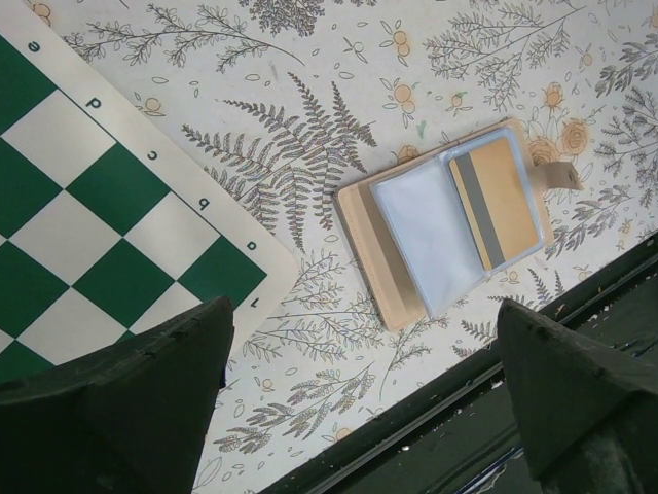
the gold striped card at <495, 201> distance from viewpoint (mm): 312
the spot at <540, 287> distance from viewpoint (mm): 342
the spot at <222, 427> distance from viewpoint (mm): 277
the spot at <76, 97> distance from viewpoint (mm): 244
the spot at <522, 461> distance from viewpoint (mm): 341
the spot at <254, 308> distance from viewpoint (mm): 277
